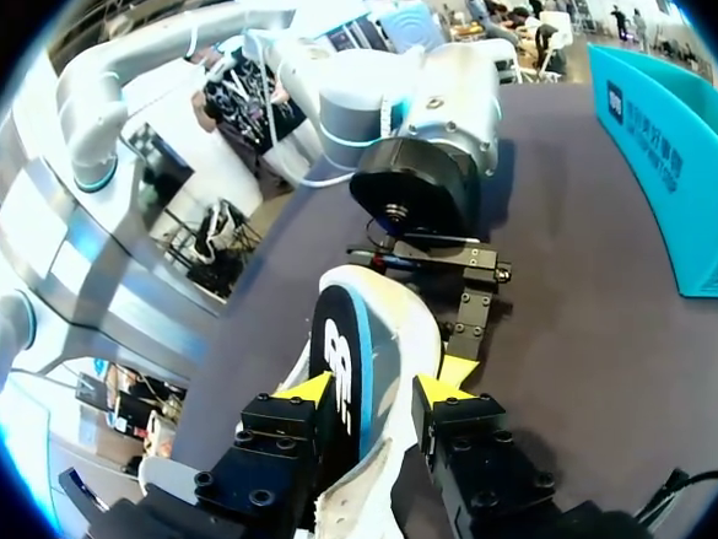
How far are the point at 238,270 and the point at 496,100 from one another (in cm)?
240.6

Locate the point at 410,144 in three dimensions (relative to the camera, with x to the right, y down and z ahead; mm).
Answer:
(28, -71, 133)

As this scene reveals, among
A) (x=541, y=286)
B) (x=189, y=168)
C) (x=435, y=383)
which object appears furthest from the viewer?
(x=189, y=168)

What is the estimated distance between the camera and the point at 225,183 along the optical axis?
8.477 ft

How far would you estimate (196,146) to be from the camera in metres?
2.179

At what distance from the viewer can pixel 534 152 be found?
27.1 cm

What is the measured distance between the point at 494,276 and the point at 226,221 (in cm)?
208.8

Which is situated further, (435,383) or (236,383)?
(236,383)

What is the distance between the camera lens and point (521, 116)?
33.7 cm

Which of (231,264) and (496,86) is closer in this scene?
(496,86)

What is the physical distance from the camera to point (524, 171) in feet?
0.860

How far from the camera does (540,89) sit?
36.6 centimetres

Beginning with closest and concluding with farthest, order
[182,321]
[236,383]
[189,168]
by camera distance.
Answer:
[236,383], [182,321], [189,168]

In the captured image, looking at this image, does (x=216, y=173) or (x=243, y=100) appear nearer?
(x=243, y=100)

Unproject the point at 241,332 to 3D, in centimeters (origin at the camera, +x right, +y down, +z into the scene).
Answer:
(-18.3, 9.5, 36.3)

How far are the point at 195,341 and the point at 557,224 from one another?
0.833m

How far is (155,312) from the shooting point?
0.527 meters

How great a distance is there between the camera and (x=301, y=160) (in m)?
1.408

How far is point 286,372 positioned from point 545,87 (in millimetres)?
740

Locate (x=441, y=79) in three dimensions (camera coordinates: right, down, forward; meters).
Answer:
(0.076, -0.188, 0.194)

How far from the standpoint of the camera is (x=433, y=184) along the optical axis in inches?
5.03

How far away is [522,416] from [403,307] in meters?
0.124

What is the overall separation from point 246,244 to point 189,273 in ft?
2.183
